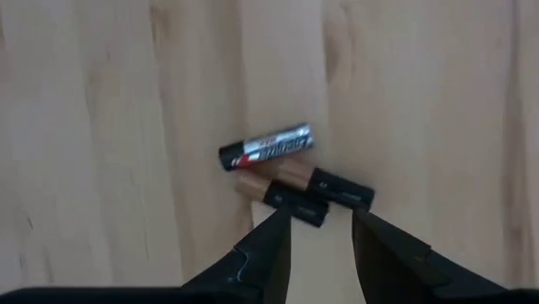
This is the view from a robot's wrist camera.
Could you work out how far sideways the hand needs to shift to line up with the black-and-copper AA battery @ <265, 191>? 23 mm to the left
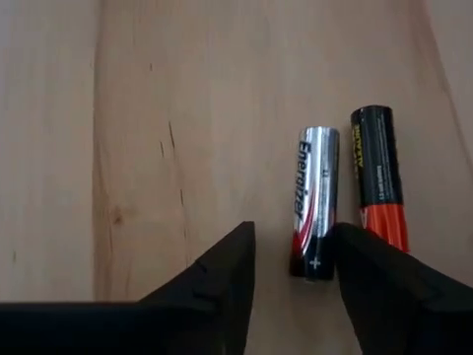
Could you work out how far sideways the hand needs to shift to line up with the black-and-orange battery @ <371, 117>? 26 mm to the right
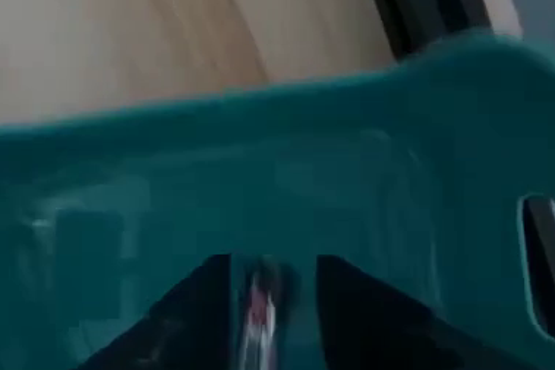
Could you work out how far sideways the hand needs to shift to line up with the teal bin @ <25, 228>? 65 mm to the left
